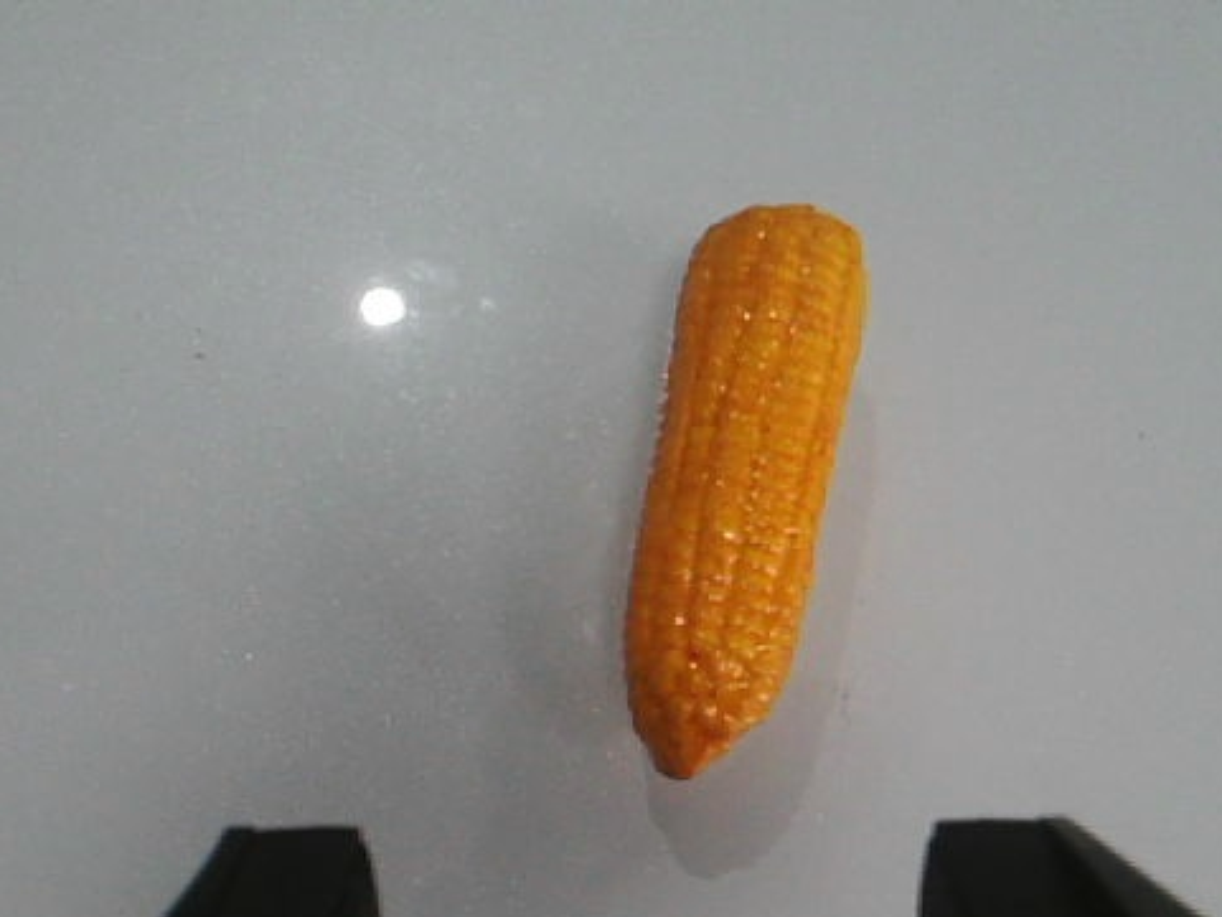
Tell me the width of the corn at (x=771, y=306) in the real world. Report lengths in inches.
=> 1.5in.
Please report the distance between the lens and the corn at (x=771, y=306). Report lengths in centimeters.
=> 27.9cm.
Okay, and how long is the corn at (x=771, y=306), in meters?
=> 0.133m.
